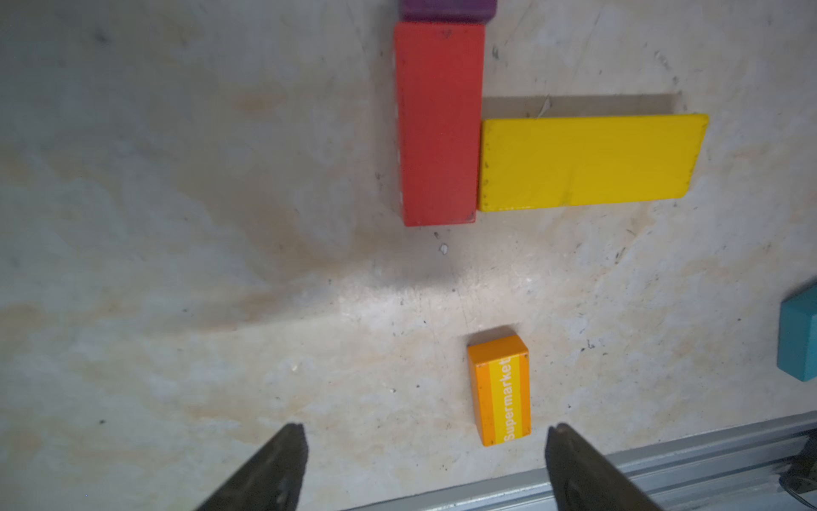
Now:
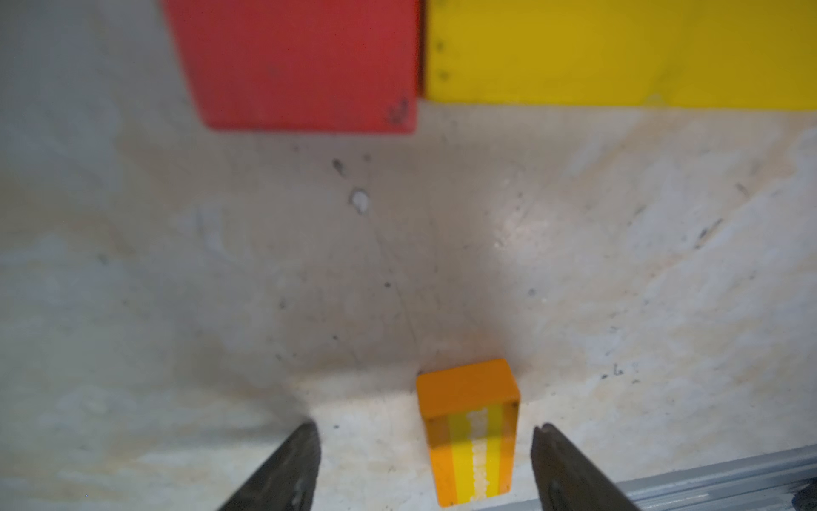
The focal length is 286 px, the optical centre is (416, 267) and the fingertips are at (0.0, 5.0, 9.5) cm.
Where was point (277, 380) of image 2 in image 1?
[391, 350]
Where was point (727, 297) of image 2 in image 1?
[646, 292]
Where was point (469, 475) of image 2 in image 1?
[503, 415]
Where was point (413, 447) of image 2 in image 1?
[463, 407]
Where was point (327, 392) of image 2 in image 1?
[416, 359]
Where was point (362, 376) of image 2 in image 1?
[436, 347]
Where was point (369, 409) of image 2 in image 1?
[438, 372]
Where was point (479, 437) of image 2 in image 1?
[507, 382]
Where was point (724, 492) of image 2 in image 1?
[713, 469]
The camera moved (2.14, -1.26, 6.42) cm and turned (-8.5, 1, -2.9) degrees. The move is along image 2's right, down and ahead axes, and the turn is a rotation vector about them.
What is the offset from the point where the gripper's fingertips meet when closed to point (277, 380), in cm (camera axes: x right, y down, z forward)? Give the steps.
Same point in image 1: (391, 350)
Lens distortion: small
Corrected for the turn = (391, 350) rotated by (8.5, -1, 2.9) degrees = (384, 304)
Disparity in x = 384 - 277 = 107 px
Pixels from centre = 384 - 416 = -32 px
Depth = (focal length * move right - pixels from centre * move ahead) / disparity = (286 * 2.14 - (-32) * 6.42) / 107 = (612.04 - (-205.44)) / 107 = 817.48 / 107 = 7.6 cm
Right of the camera ~ -3.7 cm
Down from the camera ~ 2.8 cm
From the fingertips = (right, down, depth) - fingertips = (-3.7, 2.8, 7.6) - (0.0, 5.0, 9.5) = (-3.7, -2.2, -1.9) cm
Is that point where the fingertips would close? no
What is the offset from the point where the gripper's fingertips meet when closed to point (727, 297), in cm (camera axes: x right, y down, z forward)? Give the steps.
Same point in image 1: (646, 292)
Lens distortion: small
Corrected for the turn = (646, 292) rotated by (8.5, -1, 2.9) degrees = (636, 261)
Disparity in x = 636 - 727 = -91 px
Pixels from centre = 636 - 416 = 220 px
Depth = (focal length * move right - pixels from centre * move ahead) / disparity = (286 * 2.14 - 220 * 6.42) / (-91) = (612.04 - 1412.4) / (-91) = -800.36 / (-91) = 8.8 cm
Right of the camera = (x - centre x) * depth / focal length = (727 - 416) * 8.8 / 286 = 9.6 cm
Down from the camera = (y - centre y) * depth / focal length = (297 - 267) * 8.8 / 286 = 0.9 cm
From the fingertips = (right, down, depth) - fingertips = (9.6, 0.9, 8.8) - (0.0, 5.0, 9.5) = (9.6, -4.1, -0.7) cm
Is that point where the fingertips would close? no
